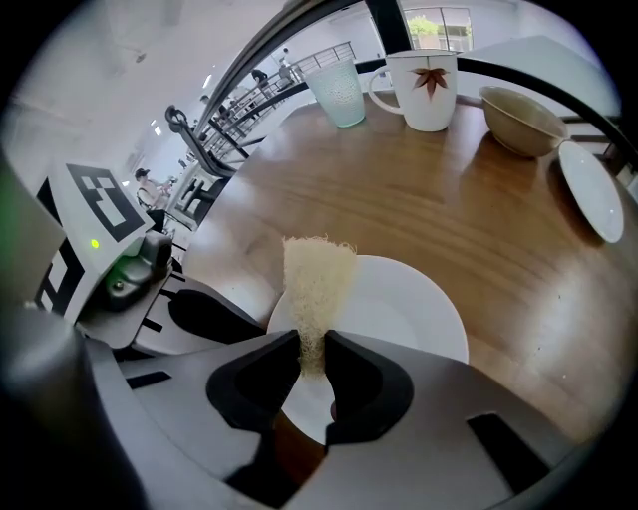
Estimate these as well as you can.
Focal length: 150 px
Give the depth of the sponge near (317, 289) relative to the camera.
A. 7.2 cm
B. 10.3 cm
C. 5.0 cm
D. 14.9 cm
B
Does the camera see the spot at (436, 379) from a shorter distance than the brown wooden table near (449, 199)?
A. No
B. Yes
B
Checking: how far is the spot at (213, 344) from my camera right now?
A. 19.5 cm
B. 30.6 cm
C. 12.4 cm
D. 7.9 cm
D
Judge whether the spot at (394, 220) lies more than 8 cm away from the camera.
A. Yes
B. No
A
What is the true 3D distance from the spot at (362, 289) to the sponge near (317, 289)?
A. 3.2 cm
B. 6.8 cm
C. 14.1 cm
A
